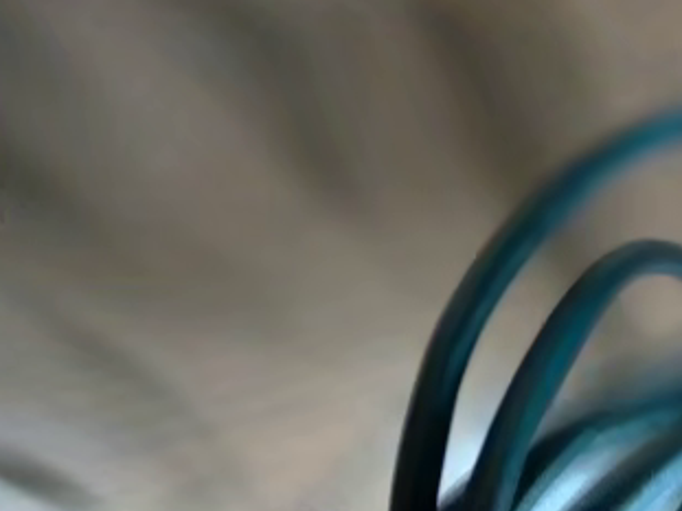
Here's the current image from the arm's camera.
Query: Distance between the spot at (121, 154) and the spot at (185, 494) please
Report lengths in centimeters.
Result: 11.5 cm
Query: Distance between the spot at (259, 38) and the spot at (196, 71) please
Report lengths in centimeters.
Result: 3.1 cm
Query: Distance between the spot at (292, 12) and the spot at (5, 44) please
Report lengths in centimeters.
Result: 10.7 cm
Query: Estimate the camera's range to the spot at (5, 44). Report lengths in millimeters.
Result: 213 mm
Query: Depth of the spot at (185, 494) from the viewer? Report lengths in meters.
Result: 0.244 m
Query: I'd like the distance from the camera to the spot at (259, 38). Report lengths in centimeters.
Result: 27.1 cm
